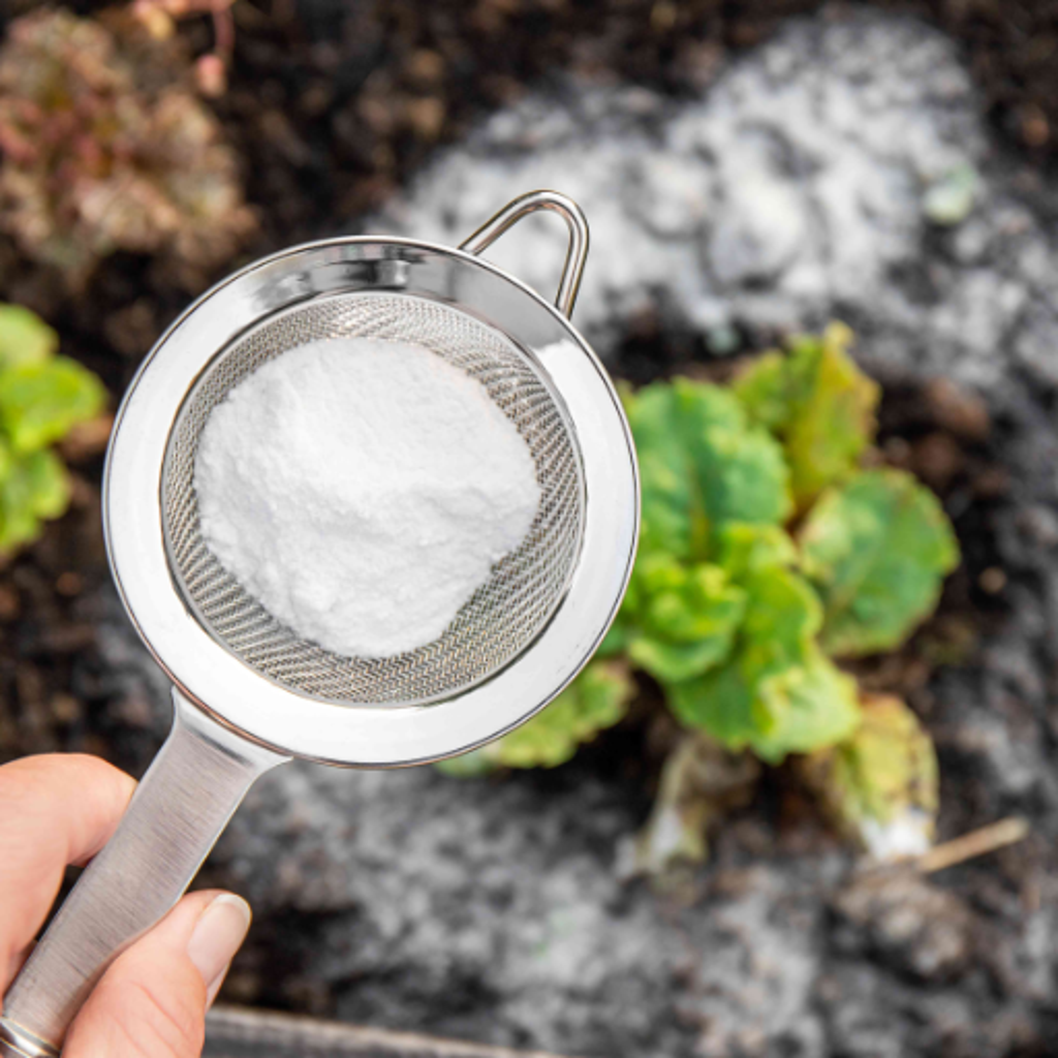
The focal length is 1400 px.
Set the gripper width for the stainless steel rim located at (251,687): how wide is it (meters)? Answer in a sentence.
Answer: To fit around the stainless steel rim located at (251,687), the fingers should spread 0.097 m.
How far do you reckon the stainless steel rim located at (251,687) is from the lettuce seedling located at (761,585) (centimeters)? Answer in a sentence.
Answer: The stainless steel rim located at (251,687) and the lettuce seedling located at (761,585) are 13.7 cm apart.
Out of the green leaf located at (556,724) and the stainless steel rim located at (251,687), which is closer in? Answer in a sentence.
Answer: Between the green leaf located at (556,724) and the stainless steel rim located at (251,687), the one closer to the camera is the stainless steel rim.
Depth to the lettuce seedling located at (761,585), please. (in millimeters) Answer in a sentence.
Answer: The distance between the lens and the lettuce seedling located at (761,585) is 343 mm.
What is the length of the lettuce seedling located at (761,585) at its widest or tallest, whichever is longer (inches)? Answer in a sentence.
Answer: The maximum extent of the lettuce seedling located at (761,585) is roughly 5.5 in.
